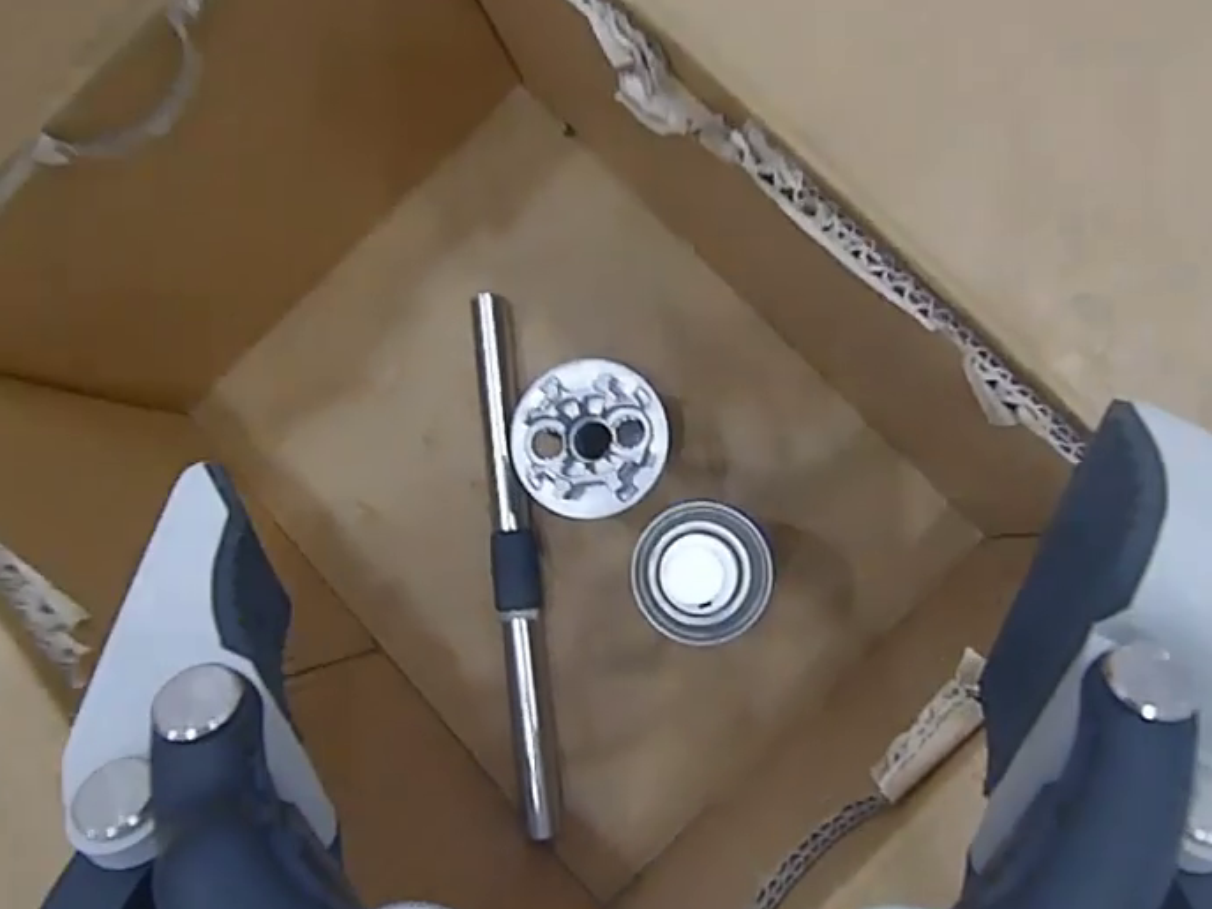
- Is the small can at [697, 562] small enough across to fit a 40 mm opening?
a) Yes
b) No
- b
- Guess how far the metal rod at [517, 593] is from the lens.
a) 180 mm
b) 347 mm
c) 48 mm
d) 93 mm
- b
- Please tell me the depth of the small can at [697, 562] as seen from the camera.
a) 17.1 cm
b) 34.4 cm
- b
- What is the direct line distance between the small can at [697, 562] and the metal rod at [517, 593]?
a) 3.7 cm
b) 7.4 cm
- b
